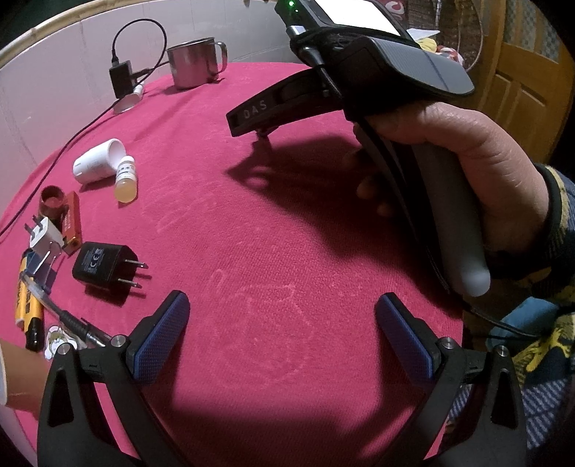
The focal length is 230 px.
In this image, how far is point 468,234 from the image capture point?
0.284 ft

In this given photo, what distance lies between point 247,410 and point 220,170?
16.9cm

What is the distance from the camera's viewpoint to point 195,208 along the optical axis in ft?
0.497

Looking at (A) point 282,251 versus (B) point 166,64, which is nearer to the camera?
(A) point 282,251

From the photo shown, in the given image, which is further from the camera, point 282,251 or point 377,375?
point 282,251

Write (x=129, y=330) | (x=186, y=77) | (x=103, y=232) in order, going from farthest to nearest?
(x=186, y=77) > (x=103, y=232) > (x=129, y=330)

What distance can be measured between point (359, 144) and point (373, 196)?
8.8cm

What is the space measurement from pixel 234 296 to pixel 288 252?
0.040 m

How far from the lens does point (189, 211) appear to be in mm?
150

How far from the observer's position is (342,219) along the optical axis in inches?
5.83

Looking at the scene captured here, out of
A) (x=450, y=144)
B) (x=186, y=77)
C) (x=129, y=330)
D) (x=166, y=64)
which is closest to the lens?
(x=450, y=144)

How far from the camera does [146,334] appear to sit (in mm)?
68

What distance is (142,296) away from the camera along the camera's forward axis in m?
0.111

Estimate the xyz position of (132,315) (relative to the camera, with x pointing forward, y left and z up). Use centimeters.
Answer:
(10.3, 9.0, -4.8)

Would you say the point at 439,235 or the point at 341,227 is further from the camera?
the point at 341,227

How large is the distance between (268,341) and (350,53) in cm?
13.7

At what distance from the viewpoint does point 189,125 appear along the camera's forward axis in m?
0.226

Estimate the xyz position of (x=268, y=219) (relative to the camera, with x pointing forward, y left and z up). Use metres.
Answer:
(0.147, 0.012, 0.009)

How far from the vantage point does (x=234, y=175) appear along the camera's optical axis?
17.2cm

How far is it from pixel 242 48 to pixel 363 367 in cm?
104.0

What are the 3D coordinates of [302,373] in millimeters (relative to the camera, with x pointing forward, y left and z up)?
(93, -8, -66)

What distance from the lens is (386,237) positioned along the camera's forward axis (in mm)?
140

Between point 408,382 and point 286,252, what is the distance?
0.103 meters
